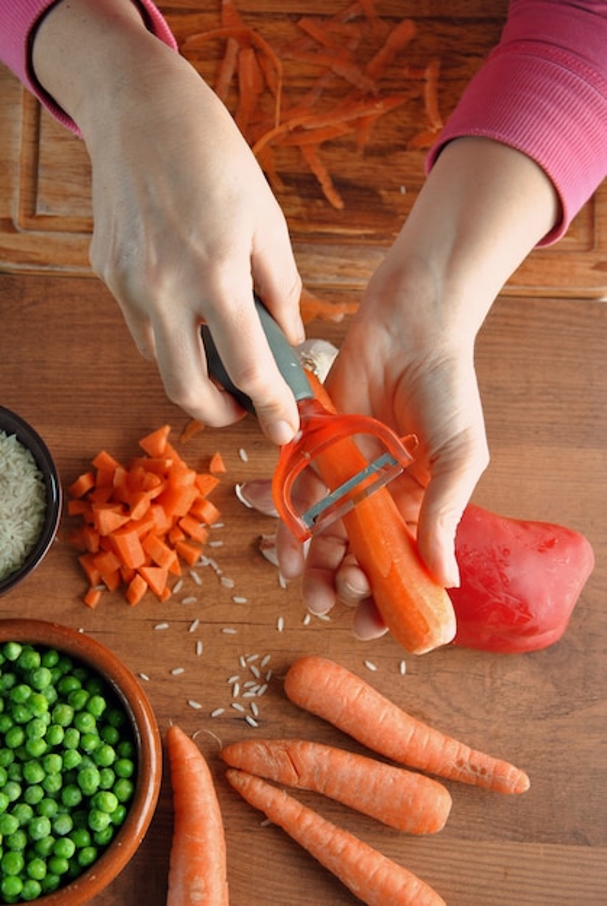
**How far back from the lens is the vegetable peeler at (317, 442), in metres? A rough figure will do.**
0.62 metres

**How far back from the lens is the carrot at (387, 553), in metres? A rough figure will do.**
0.64 metres

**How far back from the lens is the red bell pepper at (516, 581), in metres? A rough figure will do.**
0.73 metres

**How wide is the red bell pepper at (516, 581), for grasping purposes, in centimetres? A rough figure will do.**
7 centimetres

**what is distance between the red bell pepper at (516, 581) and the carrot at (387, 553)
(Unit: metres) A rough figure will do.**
0.11 metres

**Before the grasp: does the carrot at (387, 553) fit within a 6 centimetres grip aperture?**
yep

